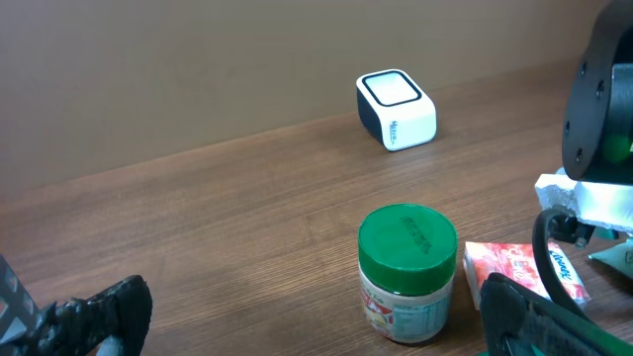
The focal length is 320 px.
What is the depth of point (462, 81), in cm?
67.6
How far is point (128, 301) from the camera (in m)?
0.082
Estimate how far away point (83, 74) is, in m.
0.486
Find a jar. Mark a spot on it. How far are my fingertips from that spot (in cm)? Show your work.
Where the fingertips would meet: at (315, 292), depth ≈ 9.5 cm
Jar: at (407, 235), depth ≈ 21.4 cm
Forward = object depth − fingertip depth = 21.4 − 9.5 = 11.9 cm
Right of the fingertips ≈ 6.1 cm
Down from the fingertips ≈ 0.4 cm
Total distance = √(forward² + right² + down²) = √(11.9² + 6.1² + 0.4²) = 13.4 cm
